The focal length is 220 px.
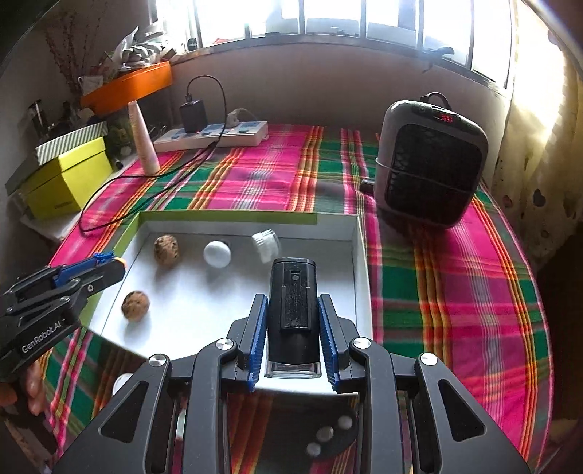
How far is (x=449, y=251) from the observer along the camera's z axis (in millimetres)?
206

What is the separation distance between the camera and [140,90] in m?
0.348

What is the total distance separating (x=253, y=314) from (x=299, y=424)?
96 mm

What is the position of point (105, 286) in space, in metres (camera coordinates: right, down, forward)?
(-0.135, 0.031, 0.121)

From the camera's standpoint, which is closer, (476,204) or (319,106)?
(476,204)

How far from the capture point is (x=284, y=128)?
17.20 inches

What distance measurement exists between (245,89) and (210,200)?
38.5 cm

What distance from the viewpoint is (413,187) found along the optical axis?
19.9cm

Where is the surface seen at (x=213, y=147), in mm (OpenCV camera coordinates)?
(-137, -175, 362)

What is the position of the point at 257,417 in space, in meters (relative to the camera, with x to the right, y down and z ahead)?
(-0.023, 0.121, 0.121)

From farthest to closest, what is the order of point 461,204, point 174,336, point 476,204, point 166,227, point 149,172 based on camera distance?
point 149,172 → point 476,204 → point 166,227 → point 461,204 → point 174,336

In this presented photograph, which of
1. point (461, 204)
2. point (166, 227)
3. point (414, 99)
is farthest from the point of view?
point (414, 99)

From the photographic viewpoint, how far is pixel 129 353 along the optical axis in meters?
0.146

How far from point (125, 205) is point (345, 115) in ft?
1.645

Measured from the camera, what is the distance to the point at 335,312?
3.87 inches

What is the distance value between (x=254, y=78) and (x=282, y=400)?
608mm

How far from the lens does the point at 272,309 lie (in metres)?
0.110

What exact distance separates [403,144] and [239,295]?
204 mm

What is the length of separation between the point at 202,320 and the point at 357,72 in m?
0.549

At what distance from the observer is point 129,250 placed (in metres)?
0.204

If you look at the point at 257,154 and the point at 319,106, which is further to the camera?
the point at 319,106

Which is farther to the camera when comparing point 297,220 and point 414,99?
point 414,99

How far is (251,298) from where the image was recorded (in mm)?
183
